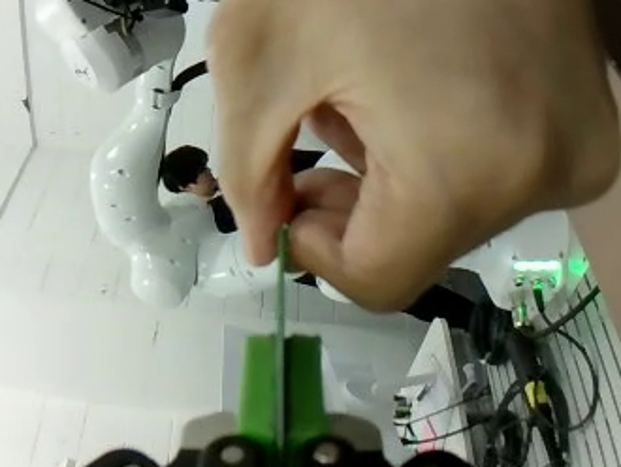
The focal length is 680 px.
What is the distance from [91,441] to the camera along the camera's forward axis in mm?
2562

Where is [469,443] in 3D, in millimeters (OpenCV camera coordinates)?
(302, 397, 1212)

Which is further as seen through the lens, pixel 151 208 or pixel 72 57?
pixel 151 208

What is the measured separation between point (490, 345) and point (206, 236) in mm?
554

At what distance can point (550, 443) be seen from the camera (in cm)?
92.7

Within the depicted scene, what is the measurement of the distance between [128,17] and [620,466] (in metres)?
0.851

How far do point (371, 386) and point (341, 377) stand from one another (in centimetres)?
7.2

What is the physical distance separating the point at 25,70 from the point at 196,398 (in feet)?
6.655

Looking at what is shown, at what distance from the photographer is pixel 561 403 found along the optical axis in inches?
37.91

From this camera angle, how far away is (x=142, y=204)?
3.359ft

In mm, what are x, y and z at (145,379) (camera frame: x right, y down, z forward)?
(-712, 645, 2850)

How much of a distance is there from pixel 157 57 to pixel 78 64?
0.116 m

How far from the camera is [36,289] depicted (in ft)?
10.027

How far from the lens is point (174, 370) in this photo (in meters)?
2.921

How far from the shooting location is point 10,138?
3.729 metres

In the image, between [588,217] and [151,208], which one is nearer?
[588,217]

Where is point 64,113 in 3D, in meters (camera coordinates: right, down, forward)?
(-1.403, -0.675, 3.642)

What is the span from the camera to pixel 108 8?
0.729 metres

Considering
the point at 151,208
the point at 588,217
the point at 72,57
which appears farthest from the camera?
the point at 151,208

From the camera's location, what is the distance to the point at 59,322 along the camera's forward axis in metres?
2.952

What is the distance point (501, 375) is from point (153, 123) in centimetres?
75.5

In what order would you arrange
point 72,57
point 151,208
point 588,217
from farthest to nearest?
point 151,208, point 72,57, point 588,217
